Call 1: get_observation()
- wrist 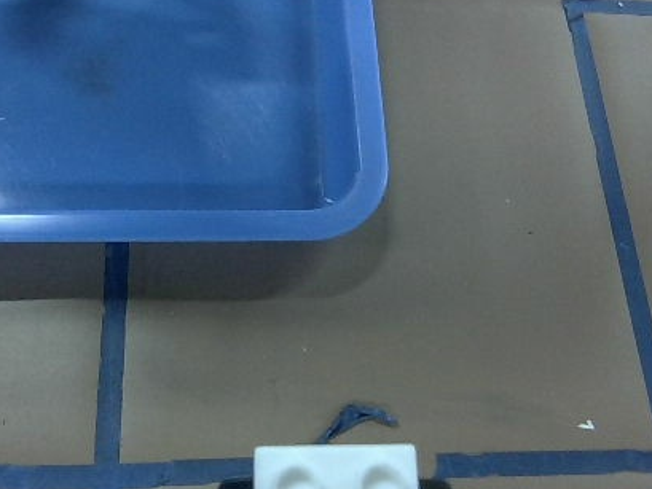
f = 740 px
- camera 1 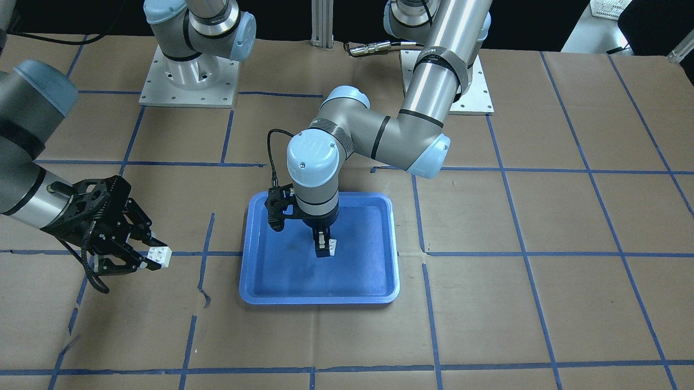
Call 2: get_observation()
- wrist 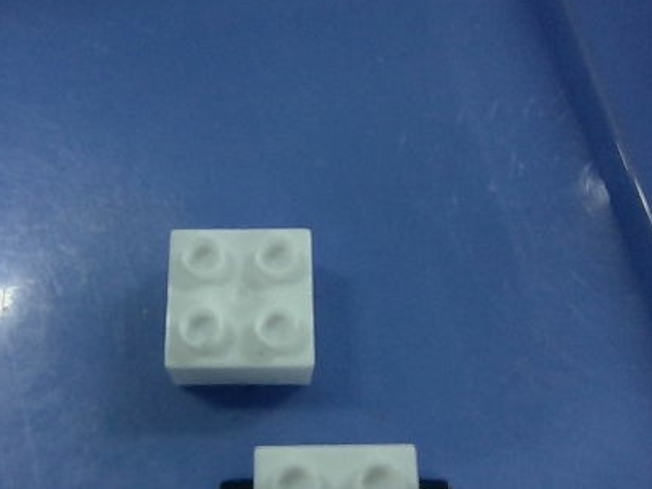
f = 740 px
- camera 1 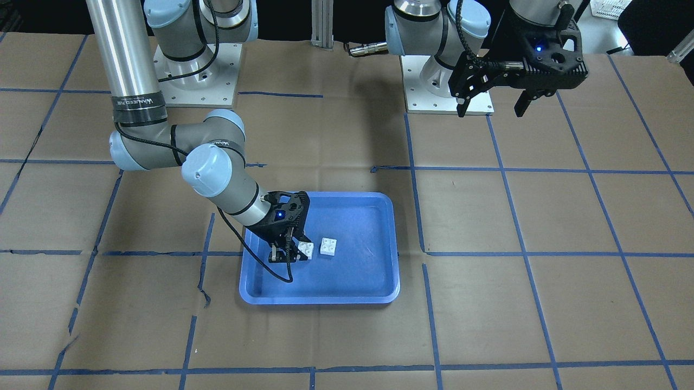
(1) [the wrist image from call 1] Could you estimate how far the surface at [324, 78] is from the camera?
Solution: About 373 mm
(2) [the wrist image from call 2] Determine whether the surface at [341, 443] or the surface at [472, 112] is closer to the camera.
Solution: The surface at [341, 443]
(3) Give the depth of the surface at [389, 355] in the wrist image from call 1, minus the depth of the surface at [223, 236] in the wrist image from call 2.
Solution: 158 mm
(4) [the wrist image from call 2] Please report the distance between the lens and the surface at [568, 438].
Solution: About 175 mm
